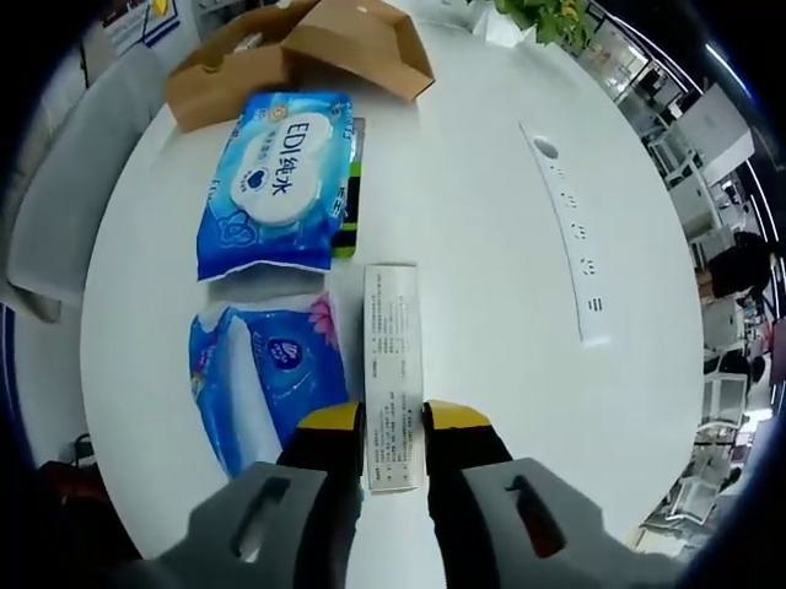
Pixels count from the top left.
Operator: If they were matching objects, which would take up more pixels in this wrist-camera shot, the white power strip or the blue wet-wipe pack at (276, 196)?
Robot: The blue wet-wipe pack
Operator: If the arm on the image's right takes whichever of the two is further right, which does it take, the white power strip or the blue wet-wipe pack?
Robot: The white power strip
Operator: If the image is given a quarter turn clockwise, would the white power strip end up above or below the blue wet-wipe pack?
Robot: Below
